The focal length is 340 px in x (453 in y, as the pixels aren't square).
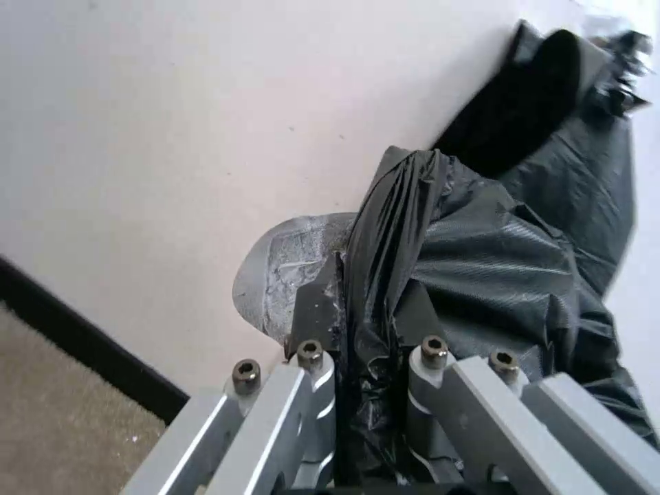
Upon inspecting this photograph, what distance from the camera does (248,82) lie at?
46.1cm

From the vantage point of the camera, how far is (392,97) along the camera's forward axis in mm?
483

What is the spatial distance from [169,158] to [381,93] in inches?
12.28

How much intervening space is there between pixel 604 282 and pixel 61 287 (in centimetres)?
74.8

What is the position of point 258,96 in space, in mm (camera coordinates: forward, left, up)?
(467, 100, 164)

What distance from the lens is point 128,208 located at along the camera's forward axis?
48.5cm

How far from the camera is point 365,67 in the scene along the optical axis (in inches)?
18.49

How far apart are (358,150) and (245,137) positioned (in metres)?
0.17

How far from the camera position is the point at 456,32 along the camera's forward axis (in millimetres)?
461

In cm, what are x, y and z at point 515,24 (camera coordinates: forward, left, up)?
(46.8, -26.0, 24.2)

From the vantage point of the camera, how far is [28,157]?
45.4 cm

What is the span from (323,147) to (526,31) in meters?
0.30

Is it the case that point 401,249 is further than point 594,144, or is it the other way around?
point 594,144

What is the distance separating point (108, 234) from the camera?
490 millimetres

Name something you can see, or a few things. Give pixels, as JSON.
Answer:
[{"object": "black film", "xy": [384, 276]}]

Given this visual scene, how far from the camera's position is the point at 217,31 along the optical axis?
44.2cm
